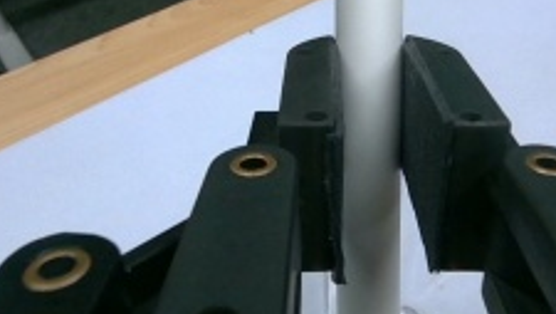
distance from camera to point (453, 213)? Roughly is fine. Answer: 0.08 m
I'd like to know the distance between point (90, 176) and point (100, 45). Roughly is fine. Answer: 0.15 m
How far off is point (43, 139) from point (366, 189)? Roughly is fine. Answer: 0.25 m
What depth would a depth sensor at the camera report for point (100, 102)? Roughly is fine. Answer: 0.36 m
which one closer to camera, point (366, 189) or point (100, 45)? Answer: point (366, 189)
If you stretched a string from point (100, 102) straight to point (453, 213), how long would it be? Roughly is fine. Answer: 0.32 m
